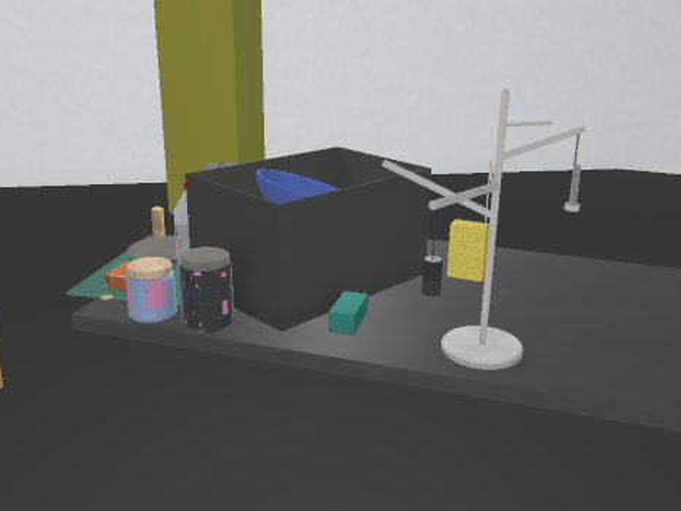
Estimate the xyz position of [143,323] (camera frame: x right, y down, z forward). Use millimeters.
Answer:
(-331, 114, 1214)

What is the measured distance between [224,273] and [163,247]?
437mm

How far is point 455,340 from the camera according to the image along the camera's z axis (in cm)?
113.2

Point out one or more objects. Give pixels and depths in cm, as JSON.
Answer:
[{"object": "box", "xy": [347, 312], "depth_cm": 117.3}, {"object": "battery", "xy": [431, 276], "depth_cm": 94.0}, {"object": "jar", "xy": [206, 289], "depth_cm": 115.0}, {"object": "sponge", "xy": [468, 250], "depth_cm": 117.0}]

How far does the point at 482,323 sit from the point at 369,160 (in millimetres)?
499

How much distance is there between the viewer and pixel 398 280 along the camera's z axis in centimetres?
137.7

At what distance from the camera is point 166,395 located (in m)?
2.252

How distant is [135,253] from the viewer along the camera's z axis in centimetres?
148.9

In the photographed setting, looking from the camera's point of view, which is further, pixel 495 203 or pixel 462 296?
pixel 462 296

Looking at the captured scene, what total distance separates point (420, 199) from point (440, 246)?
26.3cm

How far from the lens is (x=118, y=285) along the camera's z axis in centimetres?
133.8

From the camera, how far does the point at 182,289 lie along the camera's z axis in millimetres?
1167

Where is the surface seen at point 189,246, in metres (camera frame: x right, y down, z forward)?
(-0.285, -0.018, 1.363)

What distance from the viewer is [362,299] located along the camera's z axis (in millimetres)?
1222

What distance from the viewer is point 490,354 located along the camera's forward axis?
1.087 metres

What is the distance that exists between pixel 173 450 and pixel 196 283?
100.3cm
